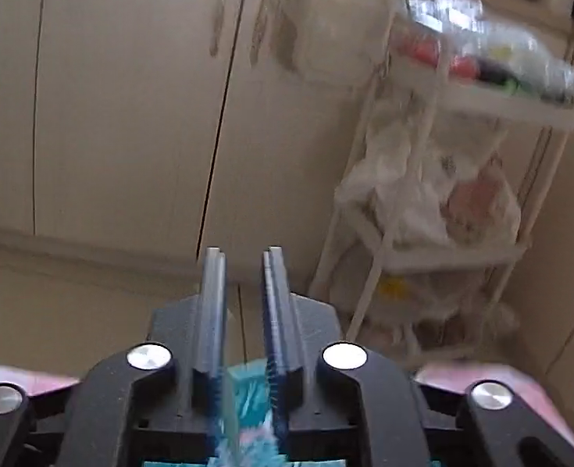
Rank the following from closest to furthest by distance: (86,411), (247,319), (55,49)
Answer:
1. (86,411)
2. (55,49)
3. (247,319)

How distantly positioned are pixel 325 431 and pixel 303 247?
1.010 meters

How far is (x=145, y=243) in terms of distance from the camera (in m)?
1.035

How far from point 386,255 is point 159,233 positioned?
0.503m

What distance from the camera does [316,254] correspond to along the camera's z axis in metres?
1.097

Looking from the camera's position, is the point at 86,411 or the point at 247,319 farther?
the point at 247,319

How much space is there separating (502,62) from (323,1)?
0.295 meters

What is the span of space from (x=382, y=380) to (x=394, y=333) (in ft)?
2.959

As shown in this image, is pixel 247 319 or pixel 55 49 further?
pixel 247 319

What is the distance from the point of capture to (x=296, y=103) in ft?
2.942

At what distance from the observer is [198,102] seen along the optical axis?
874mm

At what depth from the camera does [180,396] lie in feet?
0.257

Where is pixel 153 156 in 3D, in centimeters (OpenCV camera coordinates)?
(-26.5, -15.0, 92.2)

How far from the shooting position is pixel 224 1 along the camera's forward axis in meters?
0.776

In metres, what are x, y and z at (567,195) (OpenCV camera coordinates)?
(0.635, -0.056, 0.955)

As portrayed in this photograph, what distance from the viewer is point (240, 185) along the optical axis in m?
0.979

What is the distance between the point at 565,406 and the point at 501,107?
0.678 m

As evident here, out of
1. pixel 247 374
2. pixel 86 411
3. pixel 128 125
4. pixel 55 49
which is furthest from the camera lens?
pixel 128 125

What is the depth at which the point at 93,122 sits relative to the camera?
0.866m

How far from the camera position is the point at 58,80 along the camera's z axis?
0.810m

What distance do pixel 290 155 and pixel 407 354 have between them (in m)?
0.468

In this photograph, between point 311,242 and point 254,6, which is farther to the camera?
point 311,242

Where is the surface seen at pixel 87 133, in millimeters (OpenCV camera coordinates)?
(-395, -189, 877)
